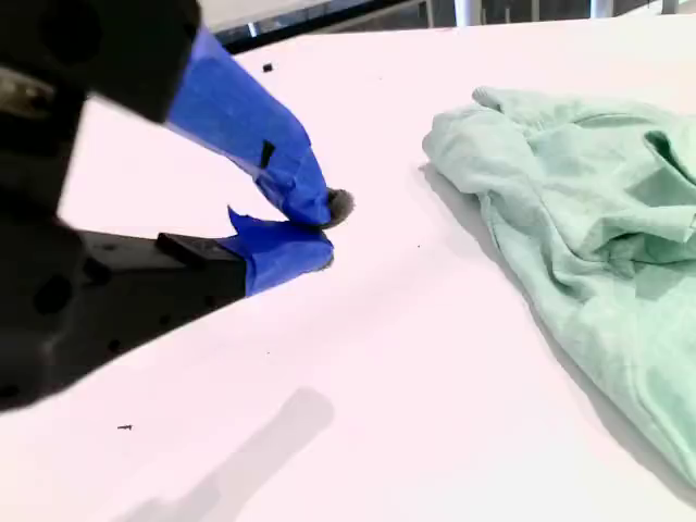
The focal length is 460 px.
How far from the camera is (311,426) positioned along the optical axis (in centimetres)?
14.1

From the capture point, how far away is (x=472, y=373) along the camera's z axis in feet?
0.479

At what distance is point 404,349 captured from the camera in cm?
16.1

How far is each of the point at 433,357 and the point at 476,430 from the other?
0.031 meters

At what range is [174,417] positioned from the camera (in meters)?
0.156

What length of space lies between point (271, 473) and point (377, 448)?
3.0cm

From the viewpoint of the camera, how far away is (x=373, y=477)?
0.122m

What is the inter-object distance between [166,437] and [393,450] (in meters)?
0.073

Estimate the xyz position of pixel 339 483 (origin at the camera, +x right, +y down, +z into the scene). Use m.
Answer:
(-0.008, 0.066, 0.122)

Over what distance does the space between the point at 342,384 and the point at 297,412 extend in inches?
0.65

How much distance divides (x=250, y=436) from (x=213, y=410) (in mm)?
20

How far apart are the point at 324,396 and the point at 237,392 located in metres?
0.032

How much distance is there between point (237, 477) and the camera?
0.426 feet

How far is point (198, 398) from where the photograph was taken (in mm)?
161

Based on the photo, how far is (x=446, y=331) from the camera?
0.165 m

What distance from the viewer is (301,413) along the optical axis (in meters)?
0.146

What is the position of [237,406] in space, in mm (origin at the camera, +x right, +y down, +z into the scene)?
(-44, 56, 154)

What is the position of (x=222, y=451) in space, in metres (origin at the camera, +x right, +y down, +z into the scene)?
(-0.044, 0.065, 0.139)
